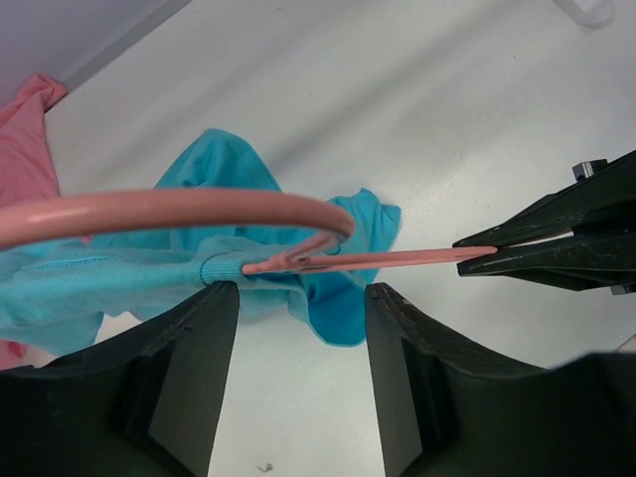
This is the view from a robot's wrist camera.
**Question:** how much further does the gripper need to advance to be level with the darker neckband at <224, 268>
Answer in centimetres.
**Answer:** 0.8 centimetres.

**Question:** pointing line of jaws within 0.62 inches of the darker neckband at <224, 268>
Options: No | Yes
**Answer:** No

